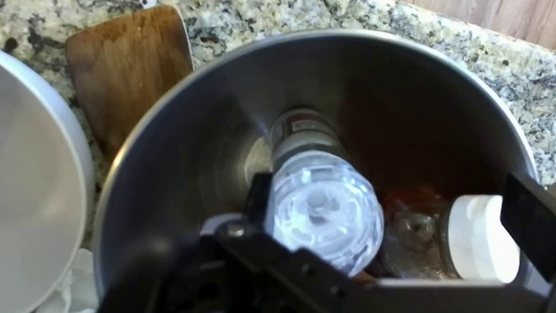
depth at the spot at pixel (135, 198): 18.9cm.
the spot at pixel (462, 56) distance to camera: 28.9cm.
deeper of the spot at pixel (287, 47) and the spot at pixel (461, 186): The spot at pixel (461, 186).
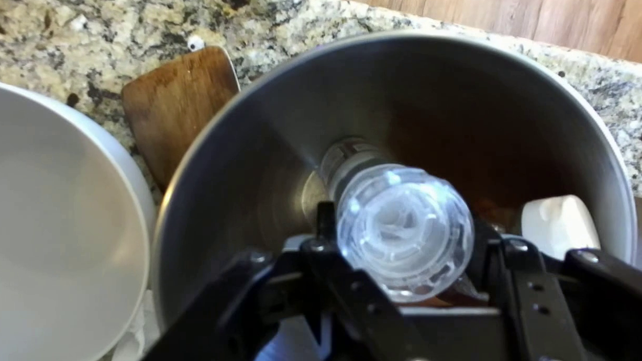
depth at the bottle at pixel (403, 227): 15.3cm.
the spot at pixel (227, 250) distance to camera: 20.0cm.
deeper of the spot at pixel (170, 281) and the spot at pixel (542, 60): The spot at pixel (542, 60).
